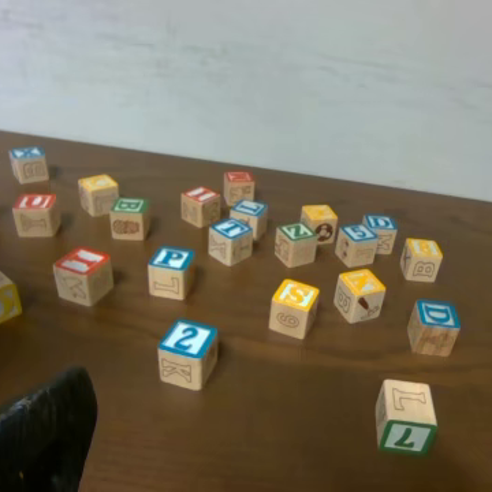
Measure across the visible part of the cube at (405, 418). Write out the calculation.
Physical span ~ 4.2 cm
Endpoints: (405, 381), (405, 453)
Span in the image = 453 - 381 = 72 px
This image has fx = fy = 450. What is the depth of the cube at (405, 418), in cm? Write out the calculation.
Depth = focal length * physical span / span in the image = 450 * 4.2 / 72 = 26.2 cm
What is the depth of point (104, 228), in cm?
43.7
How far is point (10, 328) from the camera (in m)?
0.313
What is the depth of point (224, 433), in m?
0.267
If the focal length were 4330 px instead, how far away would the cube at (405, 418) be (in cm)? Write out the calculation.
Depth = focal length * physical span / span in the image = 4330 * 4.2 / 72 = 252.6 cm
